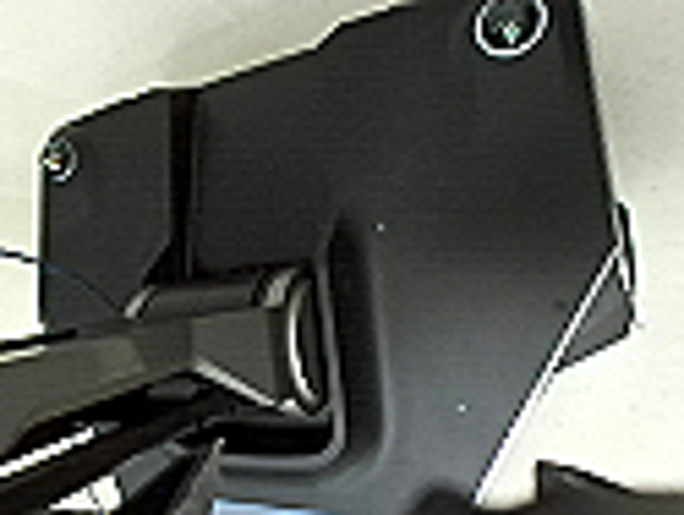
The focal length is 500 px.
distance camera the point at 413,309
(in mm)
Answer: Around 425 millimeters.
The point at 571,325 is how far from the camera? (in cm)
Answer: The depth is 38.9 centimeters.
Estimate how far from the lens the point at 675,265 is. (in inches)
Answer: 24.6 inches from the camera.
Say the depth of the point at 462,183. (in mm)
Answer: The point at 462,183 sits about 427 millimeters away.
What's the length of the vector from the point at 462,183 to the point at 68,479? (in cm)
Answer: The distance is about 35.0 centimeters.
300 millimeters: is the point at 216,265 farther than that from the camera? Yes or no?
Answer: Yes
